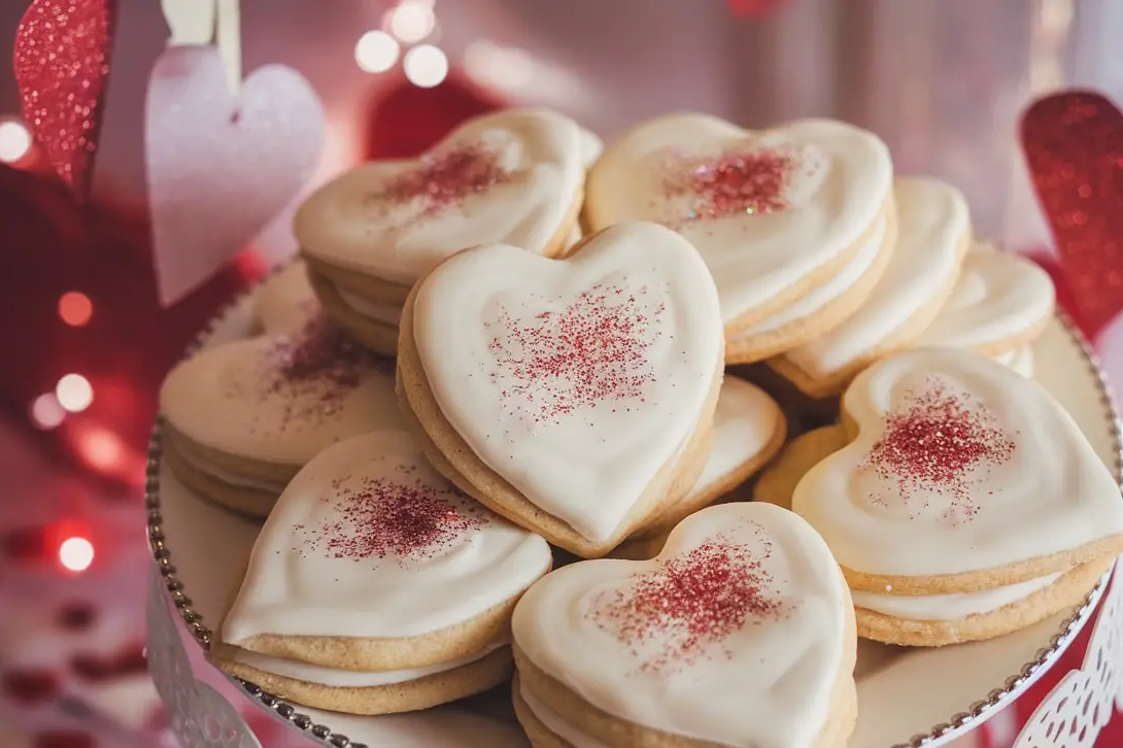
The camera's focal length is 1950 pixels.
Width across the sugar cookie at pixel 960,501, please. Reply in plain English.
=> A grasp on the sugar cookie at pixel 960,501 requires a jaw opening of about 7.0 cm.
How long would the pink glitter heart ornament at pixel 222,160 be if I held it up to a ruler? Reply in plain English.
=> Lengthwise, the pink glitter heart ornament at pixel 222,160 comes in at around 8.0 cm.
Estimate how far the cream colored plate at pixel 485,731 lies from the sugar cookie at pixel 960,501 in the physical scene. Reply in plain English.
=> Straight-line distance, the sugar cookie at pixel 960,501 to the cream colored plate at pixel 485,731: 12.6 cm.
So how far away from us is the pink glitter heart ornament at pixel 222,160 in this picture? Reply in plain English.
=> The pink glitter heart ornament at pixel 222,160 has a depth from the camera of 61.3 cm.
